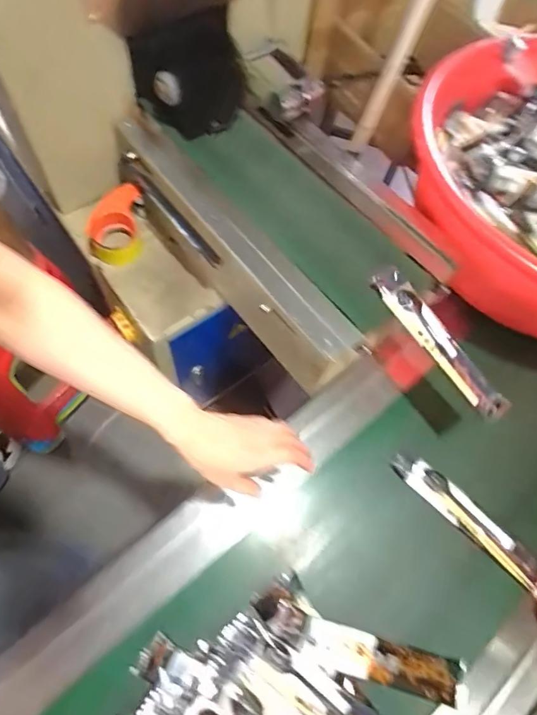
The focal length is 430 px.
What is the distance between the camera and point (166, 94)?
0.661 meters

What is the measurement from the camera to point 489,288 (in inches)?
26.74

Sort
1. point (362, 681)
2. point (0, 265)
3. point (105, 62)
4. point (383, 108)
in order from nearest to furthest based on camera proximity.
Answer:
point (0, 265), point (362, 681), point (105, 62), point (383, 108)

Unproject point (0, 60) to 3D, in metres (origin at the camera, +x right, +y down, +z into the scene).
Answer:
(-0.364, -0.404, 0.546)

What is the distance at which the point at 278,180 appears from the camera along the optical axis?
2.352ft

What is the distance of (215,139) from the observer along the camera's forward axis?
732mm

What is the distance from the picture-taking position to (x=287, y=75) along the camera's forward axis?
0.767 meters

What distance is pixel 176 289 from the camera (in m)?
0.773

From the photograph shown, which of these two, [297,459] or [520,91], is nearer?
[297,459]

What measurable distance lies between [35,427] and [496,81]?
129.1 cm

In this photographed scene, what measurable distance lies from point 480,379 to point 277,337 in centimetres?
28.8

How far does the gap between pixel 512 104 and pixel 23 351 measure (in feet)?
3.335

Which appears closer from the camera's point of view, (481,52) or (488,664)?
(488,664)

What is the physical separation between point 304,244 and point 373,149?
0.561 m

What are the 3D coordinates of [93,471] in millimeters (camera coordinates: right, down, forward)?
(-512, 327, 1276)

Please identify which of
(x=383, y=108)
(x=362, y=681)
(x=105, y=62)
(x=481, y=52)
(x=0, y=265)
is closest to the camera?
(x=0, y=265)

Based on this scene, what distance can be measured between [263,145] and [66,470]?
3.455 ft

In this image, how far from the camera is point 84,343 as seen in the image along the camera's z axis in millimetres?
389

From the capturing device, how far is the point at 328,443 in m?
0.677

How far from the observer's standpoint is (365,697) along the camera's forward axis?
54.9cm

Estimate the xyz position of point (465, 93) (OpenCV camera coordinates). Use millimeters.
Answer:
(412, -556, 887)

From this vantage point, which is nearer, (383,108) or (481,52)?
(481,52)

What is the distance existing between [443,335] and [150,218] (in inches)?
22.30
